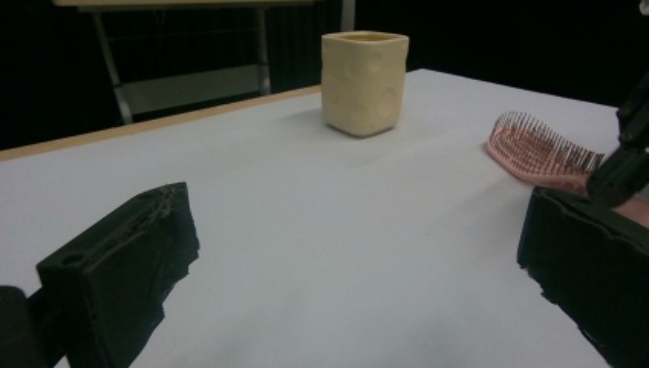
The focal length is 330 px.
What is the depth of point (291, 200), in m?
0.290
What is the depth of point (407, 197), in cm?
29.6
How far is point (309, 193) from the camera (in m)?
0.298
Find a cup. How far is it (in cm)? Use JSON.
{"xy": [363, 54], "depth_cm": 35.1}
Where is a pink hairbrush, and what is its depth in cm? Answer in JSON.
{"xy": [550, 163], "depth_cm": 32.8}
